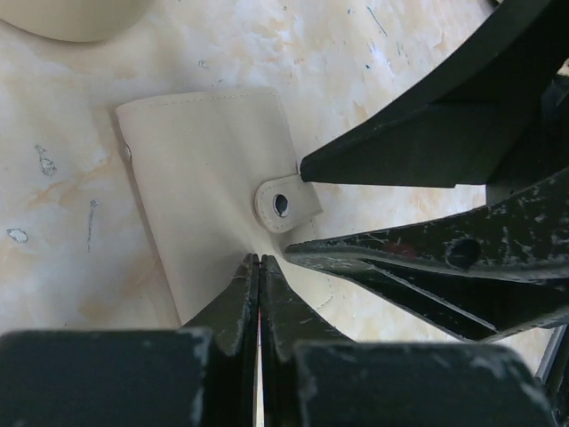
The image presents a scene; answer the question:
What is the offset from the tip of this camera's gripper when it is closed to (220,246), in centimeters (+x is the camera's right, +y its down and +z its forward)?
(-1.5, -0.7, -0.4)

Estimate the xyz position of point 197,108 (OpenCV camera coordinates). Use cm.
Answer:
(-3.3, -4.0, 14.3)

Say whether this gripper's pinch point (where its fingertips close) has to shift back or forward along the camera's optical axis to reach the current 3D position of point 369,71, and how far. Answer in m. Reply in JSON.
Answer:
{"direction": "forward", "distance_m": 0.098}

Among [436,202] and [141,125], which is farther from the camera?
[436,202]

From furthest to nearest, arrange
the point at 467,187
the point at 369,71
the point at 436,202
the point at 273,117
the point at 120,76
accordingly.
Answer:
the point at 467,187
the point at 436,202
the point at 369,71
the point at 273,117
the point at 120,76

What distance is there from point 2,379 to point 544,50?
13.3cm

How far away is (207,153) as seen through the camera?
5.65 inches

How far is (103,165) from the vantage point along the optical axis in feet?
0.438

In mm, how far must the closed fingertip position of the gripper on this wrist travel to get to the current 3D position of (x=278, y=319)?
63

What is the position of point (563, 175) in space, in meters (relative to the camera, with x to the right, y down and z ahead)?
(0.055, -0.007, 0.079)

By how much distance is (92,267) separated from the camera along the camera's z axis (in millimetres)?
127

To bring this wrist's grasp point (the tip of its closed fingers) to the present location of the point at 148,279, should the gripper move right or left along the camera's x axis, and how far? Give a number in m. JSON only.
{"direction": "left", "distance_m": 0.041}

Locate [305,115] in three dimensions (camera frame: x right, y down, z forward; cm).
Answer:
(1.1, -5.2, 20.4)

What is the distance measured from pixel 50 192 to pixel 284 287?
0.083m

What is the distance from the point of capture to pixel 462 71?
118 millimetres

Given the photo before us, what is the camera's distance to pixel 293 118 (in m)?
0.199

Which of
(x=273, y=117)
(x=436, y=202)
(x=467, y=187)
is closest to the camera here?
(x=273, y=117)

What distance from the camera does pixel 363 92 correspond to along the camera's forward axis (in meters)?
0.241

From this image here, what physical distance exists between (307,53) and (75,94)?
127 mm

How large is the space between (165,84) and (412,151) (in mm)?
102

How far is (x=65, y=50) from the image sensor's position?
0.424 ft

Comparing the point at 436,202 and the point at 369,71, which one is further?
the point at 436,202

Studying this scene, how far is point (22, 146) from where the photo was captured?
11.8 cm

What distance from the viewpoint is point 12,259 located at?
112 mm

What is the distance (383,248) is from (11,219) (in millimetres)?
116

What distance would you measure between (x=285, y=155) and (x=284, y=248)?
4.1 centimetres
